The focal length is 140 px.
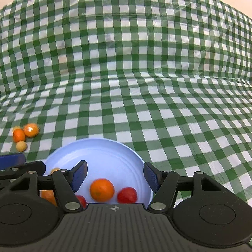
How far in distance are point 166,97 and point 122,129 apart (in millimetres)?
188

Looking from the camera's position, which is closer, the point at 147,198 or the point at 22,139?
the point at 147,198

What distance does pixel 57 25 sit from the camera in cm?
38.4

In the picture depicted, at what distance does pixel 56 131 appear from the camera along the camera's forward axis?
325 millimetres

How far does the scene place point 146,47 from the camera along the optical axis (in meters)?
0.495

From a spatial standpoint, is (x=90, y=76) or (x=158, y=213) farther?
(x=90, y=76)

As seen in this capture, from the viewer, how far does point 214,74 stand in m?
0.571

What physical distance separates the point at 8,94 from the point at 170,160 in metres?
0.656

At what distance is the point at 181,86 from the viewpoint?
481 millimetres

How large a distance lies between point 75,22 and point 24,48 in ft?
0.718

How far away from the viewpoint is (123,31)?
455mm

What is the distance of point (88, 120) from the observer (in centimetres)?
35.1

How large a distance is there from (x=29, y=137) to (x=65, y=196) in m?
0.332

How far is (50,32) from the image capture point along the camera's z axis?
0.391m

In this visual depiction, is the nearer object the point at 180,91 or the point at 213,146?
the point at 213,146

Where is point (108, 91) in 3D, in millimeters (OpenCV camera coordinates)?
(-55, -108, 441)

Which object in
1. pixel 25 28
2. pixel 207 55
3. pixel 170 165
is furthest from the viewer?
pixel 207 55

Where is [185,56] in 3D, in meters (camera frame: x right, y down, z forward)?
(0.252, -0.293, 0.522)

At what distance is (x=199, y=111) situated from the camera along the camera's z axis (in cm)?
38.3

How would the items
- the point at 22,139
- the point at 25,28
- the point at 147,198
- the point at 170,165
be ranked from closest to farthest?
the point at 147,198 → the point at 170,165 → the point at 22,139 → the point at 25,28

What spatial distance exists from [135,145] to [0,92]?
2.037 ft

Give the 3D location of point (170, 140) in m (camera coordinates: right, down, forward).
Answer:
(0.102, 0.032, 0.317)

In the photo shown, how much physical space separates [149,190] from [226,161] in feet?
0.660
